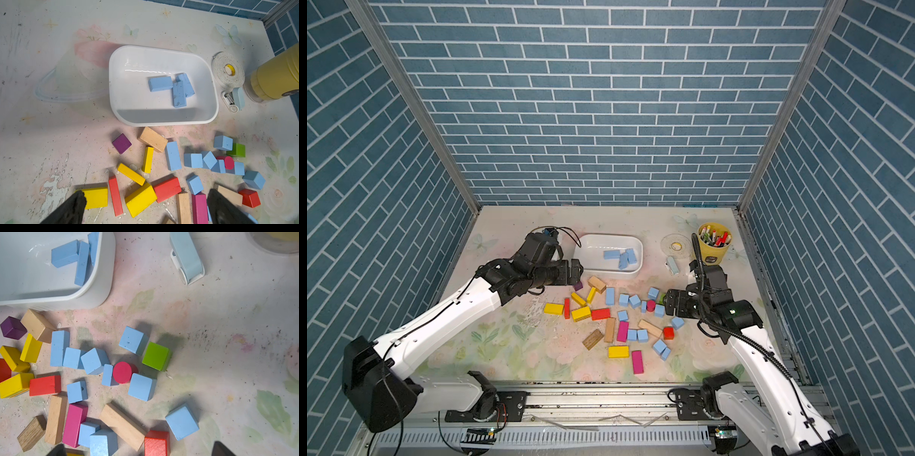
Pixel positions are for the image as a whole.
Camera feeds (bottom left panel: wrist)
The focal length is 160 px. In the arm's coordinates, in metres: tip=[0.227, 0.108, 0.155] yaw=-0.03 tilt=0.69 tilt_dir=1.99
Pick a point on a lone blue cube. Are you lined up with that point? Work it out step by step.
Lone blue cube: at (182, 421)
Going straight down, the gripper lands at: (167, 414)
Error right in the picture ≈ 0.018 m
Error up in the picture ≈ -0.007 m
Picture right, in the arm's axes = (cos(yaw), sin(yaw)) = (cos(-0.03), sin(-0.03)) = (1.000, -0.030)
Picture up, in the arm's axes = (-sin(yaw), cos(yaw)) = (0.030, 1.000)
Move = error right × picture right + error up × picture up = 0.018 × (1.000, -0.030) + (-0.007) × (0.030, 1.000) = (0.018, -0.008) m
New position = tip + move = (0.227, 0.108) + (0.018, -0.008) = (0.245, 0.100) m
Length of the move = √(0.018² + (-0.008)²) = 0.01970 m
Lined up (within 0.02 m)? 0.01970 < 0.02, so yes
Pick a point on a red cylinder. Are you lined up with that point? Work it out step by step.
Red cylinder: at (123, 372)
Going straight down, the gripper lands at: (167, 414)
Error right in the picture ≈ -0.060 m
Error up in the picture ≈ 0.050 m
Picture right, in the arm's axes = (cos(yaw), sin(yaw)) = (cos(-0.03), sin(-0.03)) = (1.000, -0.030)
Picture up, in the arm's axes = (-sin(yaw), cos(yaw)) = (0.030, 1.000)
Move = error right × picture right + error up × picture up = -0.060 × (1.000, -0.030) + 0.050 × (0.030, 1.000) = (-0.058, 0.052) m
New position = tip + move = (0.227, 0.108) + (-0.058, 0.052) = (0.169, 0.160) m
Length of the move = √((-0.058)² + 0.052²) = 0.078 m
Lined up (within 0.02 m)? 0.078 ≥ 0.02, so no
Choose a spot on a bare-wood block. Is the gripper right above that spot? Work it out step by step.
Bare-wood block: at (38, 326)
Going straight down, the gripper lands at: (167, 414)
Error right in the picture ≈ -0.230 m
Error up in the picture ≈ 0.130 m
Picture right, in the arm's axes = (cos(yaw), sin(yaw)) = (cos(-0.03), sin(-0.03)) = (1.000, -0.030)
Picture up, in the arm's axes = (-sin(yaw), cos(yaw)) = (0.030, 1.000)
Move = error right × picture right + error up × picture up = -0.230 × (1.000, -0.030) + 0.130 × (0.030, 1.000) = (-0.226, 0.137) m
New position = tip + move = (0.227, 0.108) + (-0.226, 0.137) = (0.001, 0.245) m
Length of the move = √((-0.226)² + 0.137²) = 0.264 m
Lined up (within 0.02 m)? 0.264 ≥ 0.02, so no
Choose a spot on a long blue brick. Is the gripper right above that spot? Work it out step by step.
Long blue brick: at (60, 348)
Going straight down, the gripper lands at: (167, 414)
Error right in the picture ≈ -0.192 m
Error up in the picture ≈ 0.092 m
Picture right, in the arm's axes = (cos(yaw), sin(yaw)) = (cos(-0.03), sin(-0.03)) = (1.000, -0.030)
Picture up, in the arm's axes = (-sin(yaw), cos(yaw)) = (0.030, 1.000)
Move = error right × picture right + error up × picture up = -0.192 × (1.000, -0.030) + 0.092 × (0.030, 1.000) = (-0.189, 0.098) m
New position = tip + move = (0.227, 0.108) + (-0.189, 0.098) = (0.038, 0.206) m
Length of the move = √((-0.189)² + 0.098²) = 0.213 m
Lined up (within 0.02 m)? 0.213 ≥ 0.02, so no
